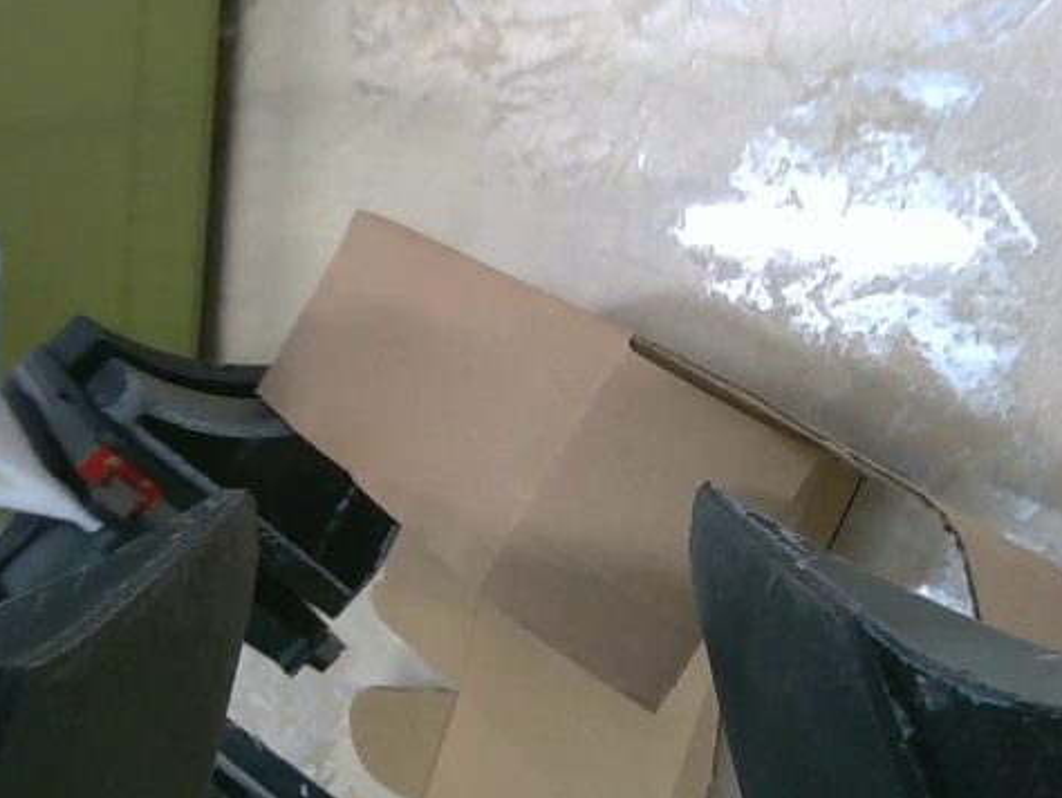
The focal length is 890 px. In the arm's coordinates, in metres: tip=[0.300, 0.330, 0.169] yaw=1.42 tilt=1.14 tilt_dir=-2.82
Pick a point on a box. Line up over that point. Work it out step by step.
Box: pixel (541, 444)
Where the gripper would land: (576, 501)
Offset right in the image ≈ -0.009 m
Offset up in the image ≈ 0.011 m
Image right, in the arm's axes = (cos(yaw), sin(yaw)) = (cos(1.42), sin(1.42)) = (0.150, 0.989)
Image up, in the arm's axes = (-sin(yaw), cos(yaw)) = (-0.989, 0.150)
Move = offset right * image right + offset up * image up = -0.009 * (0.150, 0.989) + 0.011 * (-0.989, 0.150) = (-0.012, -0.007) m
New position = tip + move = (0.300, 0.330) + (-0.012, -0.007) = (0.288, 0.323) m
Distance to move = sqrt((-0.012)^2 + (-0.007)^2) = 0.014 m
Lined up already (within 0.02 m)? 0.014 < 0.02, so yes
